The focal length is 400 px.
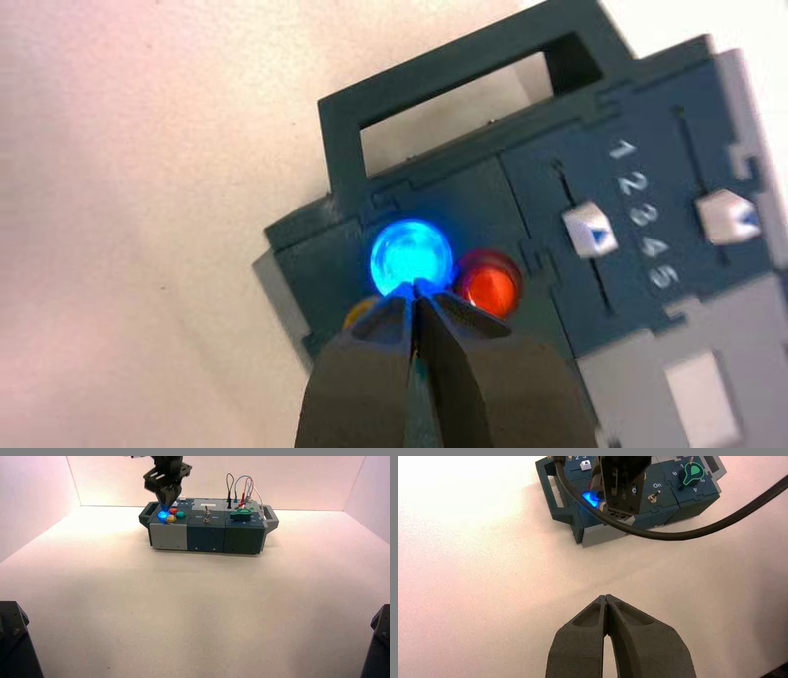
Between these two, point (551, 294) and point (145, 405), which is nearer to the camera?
point (551, 294)

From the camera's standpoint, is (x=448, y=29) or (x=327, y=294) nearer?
(x=327, y=294)

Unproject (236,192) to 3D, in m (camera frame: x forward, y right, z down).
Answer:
(0.240, -0.092, -0.020)

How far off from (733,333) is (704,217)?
60mm

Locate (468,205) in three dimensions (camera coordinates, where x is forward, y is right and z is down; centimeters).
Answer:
(16.3, 3.3, -0.8)

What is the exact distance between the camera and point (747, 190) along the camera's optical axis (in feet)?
0.559

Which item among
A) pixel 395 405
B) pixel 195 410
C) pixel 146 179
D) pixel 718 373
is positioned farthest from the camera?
pixel 195 410

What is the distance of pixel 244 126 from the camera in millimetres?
236

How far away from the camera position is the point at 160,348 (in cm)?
25.0

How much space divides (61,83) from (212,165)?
0.309 feet

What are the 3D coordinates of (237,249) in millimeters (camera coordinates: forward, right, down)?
(245, -94, 15)

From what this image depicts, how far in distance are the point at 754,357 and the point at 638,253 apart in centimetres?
8.0

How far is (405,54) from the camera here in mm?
237

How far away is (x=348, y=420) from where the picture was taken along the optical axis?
6.9cm

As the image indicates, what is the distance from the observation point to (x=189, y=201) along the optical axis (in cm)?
23.9

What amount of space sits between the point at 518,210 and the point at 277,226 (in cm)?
10.0

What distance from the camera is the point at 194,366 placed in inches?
9.97

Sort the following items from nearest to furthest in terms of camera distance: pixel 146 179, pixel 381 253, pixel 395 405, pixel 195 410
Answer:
pixel 395 405, pixel 381 253, pixel 146 179, pixel 195 410

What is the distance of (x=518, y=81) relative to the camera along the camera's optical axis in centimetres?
24.4

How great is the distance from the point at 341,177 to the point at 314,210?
1.7cm

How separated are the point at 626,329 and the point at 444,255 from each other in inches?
3.66

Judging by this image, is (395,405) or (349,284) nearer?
(395,405)

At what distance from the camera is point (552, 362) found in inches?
3.01
